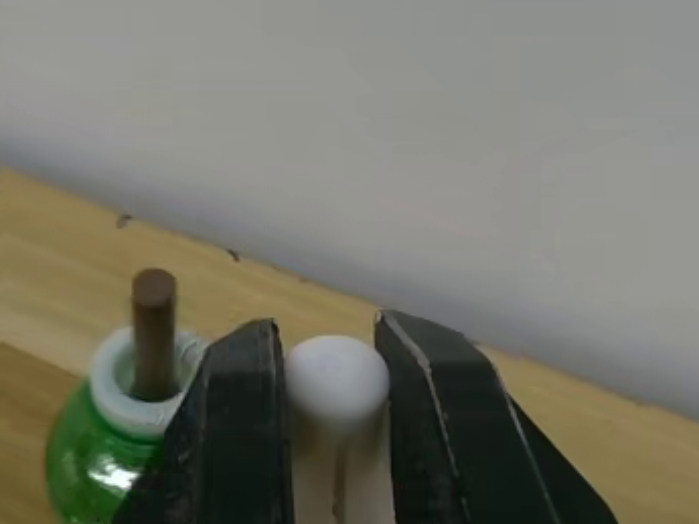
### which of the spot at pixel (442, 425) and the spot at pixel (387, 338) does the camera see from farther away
The more distant is the spot at pixel (387, 338).

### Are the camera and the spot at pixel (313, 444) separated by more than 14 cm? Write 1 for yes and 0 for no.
0

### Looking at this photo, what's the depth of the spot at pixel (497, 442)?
It's 7.3 cm away.

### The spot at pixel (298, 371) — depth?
It's about 8.9 cm away.

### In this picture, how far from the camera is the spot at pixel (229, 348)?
Estimated at 8.7 cm.

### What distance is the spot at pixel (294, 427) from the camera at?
Looks like 8.7 cm.

